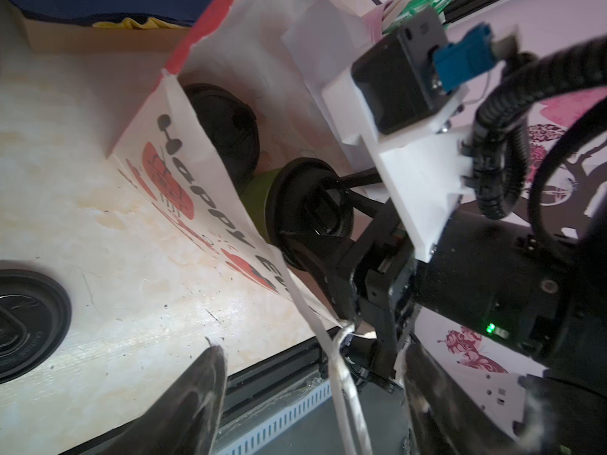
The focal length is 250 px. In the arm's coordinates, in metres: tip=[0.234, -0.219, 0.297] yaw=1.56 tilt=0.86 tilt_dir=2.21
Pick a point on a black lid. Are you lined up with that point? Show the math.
Black lid: at (28, 318)
Spot straight below the gripper: (147, 265)
Error right in the picture ≈ -0.093 m
Error up in the picture ≈ -0.029 m
Picture right, in the arm's axes = (cos(yaw), sin(yaw)) = (cos(1.56), sin(1.56)) = (0.011, 1.000)
Picture up, in the arm's axes = (-sin(yaw), cos(yaw)) = (-1.000, 0.011)
Move = error right · picture right + error up · picture up = -0.093 · (0.011, 1.000) + (-0.029) · (-1.000, 0.011) = (0.028, -0.093) m
New position = tip + move = (0.234, -0.219) + (0.028, -0.093) = (0.262, -0.312) m
Length of the move = √(0.028² + (-0.093)²) = 0.097 m
Lined up (within 0.02 m)? 0.097 ≥ 0.02, so no
